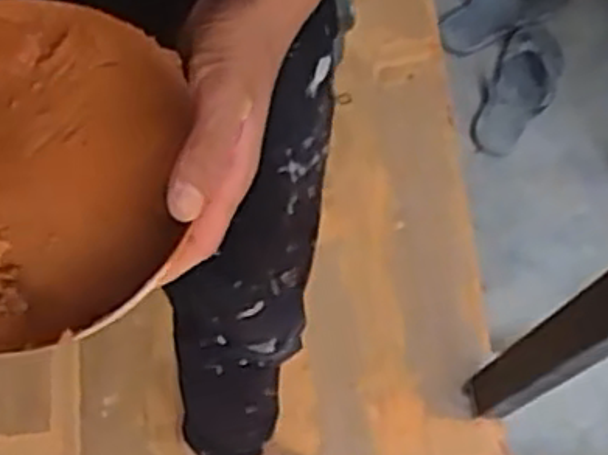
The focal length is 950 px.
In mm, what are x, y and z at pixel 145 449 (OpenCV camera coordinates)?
(-215, 301, 1261)

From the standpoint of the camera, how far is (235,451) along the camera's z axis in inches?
45.07

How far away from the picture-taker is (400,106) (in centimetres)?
152.1

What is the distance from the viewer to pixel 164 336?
51.25 inches

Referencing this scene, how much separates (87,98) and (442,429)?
38.06 inches

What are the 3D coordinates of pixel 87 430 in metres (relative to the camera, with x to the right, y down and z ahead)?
(-0.295, 0.278, 1.263)

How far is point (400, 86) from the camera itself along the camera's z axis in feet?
5.022

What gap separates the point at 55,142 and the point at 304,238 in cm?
35.9

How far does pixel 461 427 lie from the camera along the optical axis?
52.74 inches

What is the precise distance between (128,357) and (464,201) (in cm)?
57.1

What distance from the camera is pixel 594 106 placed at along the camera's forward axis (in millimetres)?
1723

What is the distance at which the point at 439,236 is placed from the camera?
1.445 meters

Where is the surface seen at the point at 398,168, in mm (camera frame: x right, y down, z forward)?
(139, -89, 1473)

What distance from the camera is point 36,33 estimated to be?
1.573 ft

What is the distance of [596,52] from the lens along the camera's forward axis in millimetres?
1768
